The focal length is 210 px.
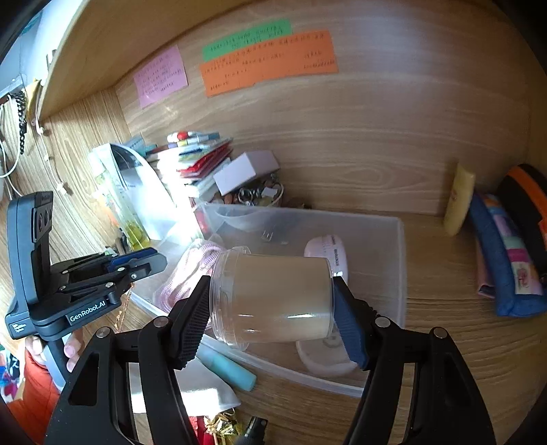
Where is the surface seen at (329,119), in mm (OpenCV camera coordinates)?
(80, -149, 256)

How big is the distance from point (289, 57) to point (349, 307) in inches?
11.45

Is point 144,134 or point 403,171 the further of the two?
point 144,134

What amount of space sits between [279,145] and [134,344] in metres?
0.311

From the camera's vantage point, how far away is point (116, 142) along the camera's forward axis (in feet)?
1.204

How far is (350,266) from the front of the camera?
0.778 ft

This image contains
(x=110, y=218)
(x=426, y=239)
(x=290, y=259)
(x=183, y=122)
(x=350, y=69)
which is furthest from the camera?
(x=110, y=218)

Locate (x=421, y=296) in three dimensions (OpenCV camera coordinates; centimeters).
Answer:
(16.8, 7.7, 18.2)

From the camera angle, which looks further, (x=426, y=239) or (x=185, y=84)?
(x=185, y=84)

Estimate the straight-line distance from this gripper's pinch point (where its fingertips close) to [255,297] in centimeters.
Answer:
2.8

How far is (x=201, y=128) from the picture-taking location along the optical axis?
337mm

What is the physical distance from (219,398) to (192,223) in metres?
0.257

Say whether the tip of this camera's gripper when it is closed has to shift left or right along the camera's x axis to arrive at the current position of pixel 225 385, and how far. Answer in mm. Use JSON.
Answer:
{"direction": "left", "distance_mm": 40}

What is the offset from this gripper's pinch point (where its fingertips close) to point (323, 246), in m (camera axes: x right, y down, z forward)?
(0.048, -0.019, 0.063)

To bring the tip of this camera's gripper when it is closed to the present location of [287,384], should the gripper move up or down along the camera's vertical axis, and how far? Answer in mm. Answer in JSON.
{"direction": "down", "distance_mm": 106}

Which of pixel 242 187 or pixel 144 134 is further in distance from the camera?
pixel 144 134

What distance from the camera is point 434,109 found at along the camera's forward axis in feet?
0.586

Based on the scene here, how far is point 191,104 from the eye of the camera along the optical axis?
0.309m

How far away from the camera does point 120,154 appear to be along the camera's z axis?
24.0cm

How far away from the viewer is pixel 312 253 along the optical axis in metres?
0.193

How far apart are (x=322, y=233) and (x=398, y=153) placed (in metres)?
0.164

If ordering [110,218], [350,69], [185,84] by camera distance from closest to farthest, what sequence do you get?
1. [350,69]
2. [185,84]
3. [110,218]

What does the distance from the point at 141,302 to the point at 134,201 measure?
255 millimetres

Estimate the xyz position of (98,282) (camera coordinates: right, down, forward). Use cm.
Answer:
(-13.5, 4.3, 12.0)

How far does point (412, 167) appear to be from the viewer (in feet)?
0.803

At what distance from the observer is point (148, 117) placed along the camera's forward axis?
0.354 metres

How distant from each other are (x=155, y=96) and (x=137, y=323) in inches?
16.04
